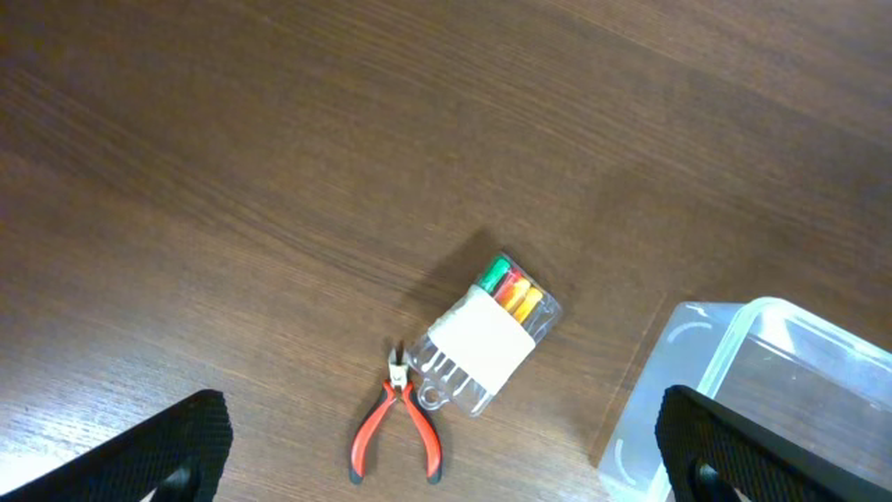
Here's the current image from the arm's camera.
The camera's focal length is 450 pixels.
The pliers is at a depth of 35.2 cm.
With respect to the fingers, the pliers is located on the left.
